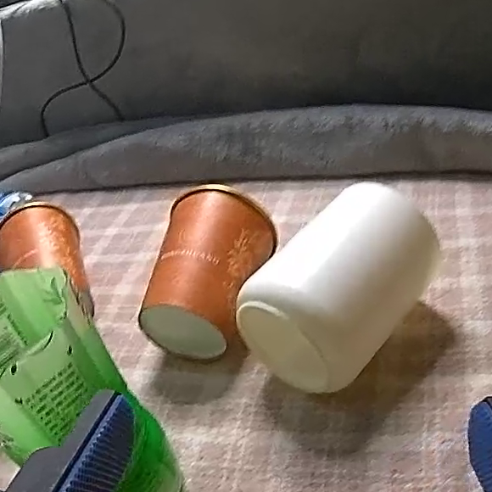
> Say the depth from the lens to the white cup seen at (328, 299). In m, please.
approximately 0.229 m
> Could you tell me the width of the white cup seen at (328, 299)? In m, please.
approximately 0.067 m
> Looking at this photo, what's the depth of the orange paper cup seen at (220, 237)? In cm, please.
approximately 29.1 cm
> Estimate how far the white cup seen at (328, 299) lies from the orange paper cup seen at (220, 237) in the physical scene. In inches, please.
approximately 3.5 in
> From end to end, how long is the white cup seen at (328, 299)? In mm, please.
approximately 112 mm
